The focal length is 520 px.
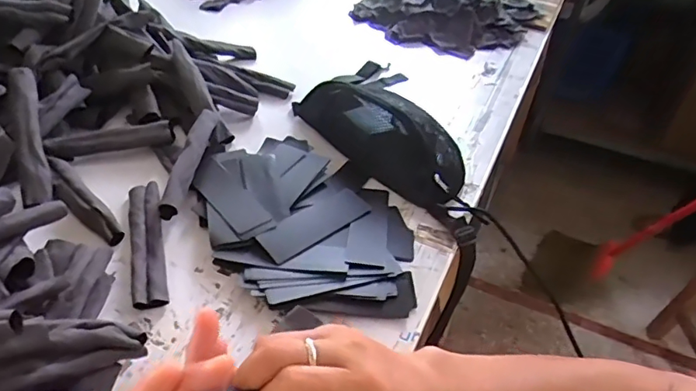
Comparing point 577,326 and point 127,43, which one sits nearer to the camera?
point 127,43

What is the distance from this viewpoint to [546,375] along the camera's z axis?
0.377 meters

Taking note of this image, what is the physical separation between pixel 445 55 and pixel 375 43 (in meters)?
0.150

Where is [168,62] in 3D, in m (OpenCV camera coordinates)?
(-0.274, -0.204, 0.789)

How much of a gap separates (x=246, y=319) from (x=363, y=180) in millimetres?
269

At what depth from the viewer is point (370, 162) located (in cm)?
71.1

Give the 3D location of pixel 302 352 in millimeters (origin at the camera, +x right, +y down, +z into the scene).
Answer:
(-25, 85, 279)

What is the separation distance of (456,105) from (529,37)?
34.6 centimetres

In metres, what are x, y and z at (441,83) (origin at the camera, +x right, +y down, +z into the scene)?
(0.165, -0.198, 0.910)

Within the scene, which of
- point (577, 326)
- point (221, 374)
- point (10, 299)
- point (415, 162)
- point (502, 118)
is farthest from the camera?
point (577, 326)

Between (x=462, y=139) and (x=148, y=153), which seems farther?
(x=462, y=139)

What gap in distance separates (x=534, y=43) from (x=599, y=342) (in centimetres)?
86.3

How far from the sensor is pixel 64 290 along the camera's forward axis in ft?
1.612

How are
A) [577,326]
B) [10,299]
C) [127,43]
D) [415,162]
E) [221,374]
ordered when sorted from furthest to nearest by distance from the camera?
[577,326] → [127,43] → [415,162] → [10,299] → [221,374]

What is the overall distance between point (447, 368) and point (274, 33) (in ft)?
3.373

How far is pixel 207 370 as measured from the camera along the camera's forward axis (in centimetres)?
25.7

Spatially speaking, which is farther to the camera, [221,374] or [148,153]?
[148,153]

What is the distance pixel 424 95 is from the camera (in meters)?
0.869

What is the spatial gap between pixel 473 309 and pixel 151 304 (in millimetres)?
1048

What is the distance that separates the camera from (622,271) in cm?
148.1

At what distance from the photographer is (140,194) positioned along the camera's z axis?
0.641 metres

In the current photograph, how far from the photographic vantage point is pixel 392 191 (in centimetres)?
69.1

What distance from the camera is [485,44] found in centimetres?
104.0
